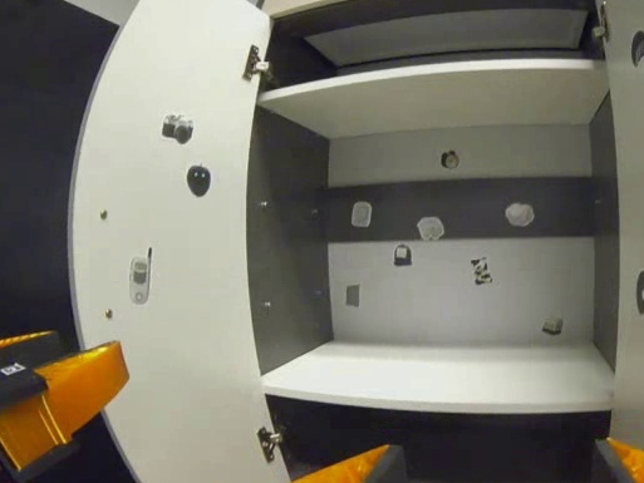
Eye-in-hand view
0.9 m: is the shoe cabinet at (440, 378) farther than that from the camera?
No
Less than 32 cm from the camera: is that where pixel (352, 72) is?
No
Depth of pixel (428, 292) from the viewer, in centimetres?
71.1 cm
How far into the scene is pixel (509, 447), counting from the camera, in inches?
21.2 in
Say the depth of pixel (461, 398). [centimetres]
41.7 cm
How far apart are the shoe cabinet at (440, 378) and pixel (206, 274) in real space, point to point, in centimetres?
33.9 cm
